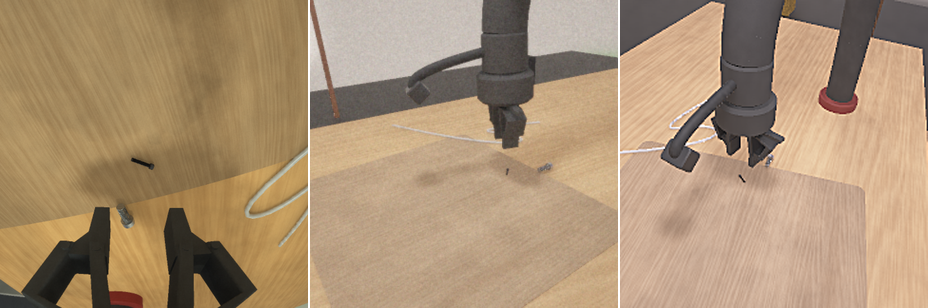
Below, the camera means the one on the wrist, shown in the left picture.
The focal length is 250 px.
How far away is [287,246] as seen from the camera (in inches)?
12.31

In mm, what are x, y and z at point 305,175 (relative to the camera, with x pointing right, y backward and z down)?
(153, -218, 21)

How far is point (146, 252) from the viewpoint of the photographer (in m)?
0.282

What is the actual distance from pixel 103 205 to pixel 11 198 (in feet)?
0.303

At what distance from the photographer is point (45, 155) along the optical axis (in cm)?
18.0

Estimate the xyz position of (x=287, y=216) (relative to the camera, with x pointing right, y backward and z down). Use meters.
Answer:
(0.160, -0.260, 0.073)

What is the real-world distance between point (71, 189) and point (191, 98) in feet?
0.411

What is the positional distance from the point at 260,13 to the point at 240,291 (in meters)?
0.151

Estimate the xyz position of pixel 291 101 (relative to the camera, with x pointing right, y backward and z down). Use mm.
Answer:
(104, -164, -39)

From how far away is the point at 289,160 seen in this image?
203 millimetres

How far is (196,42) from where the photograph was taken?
5.34 inches

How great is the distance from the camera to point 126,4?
0.119m

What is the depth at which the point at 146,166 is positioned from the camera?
18.9 centimetres

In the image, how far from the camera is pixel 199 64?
0.144m

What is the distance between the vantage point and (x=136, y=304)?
0.365 meters
